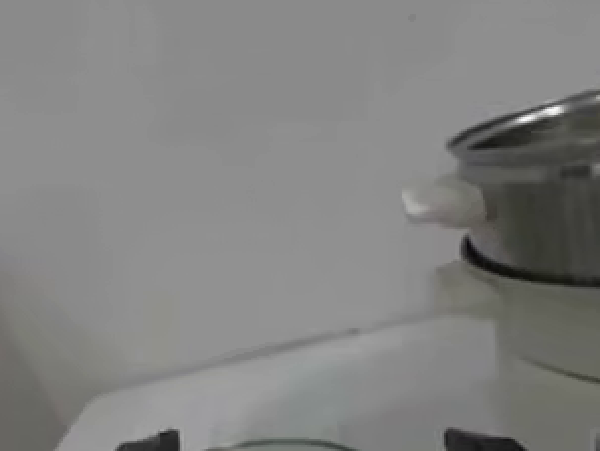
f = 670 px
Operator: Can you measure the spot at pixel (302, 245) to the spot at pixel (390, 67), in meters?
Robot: 0.215 m
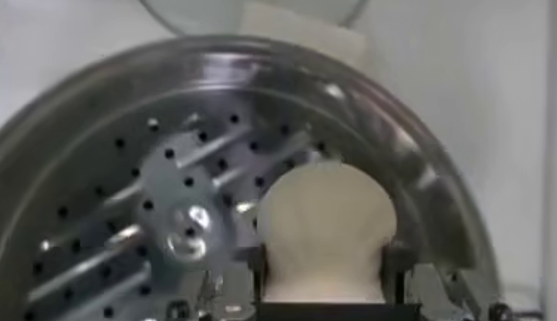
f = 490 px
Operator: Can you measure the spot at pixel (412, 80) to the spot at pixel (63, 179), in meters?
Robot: 0.355 m
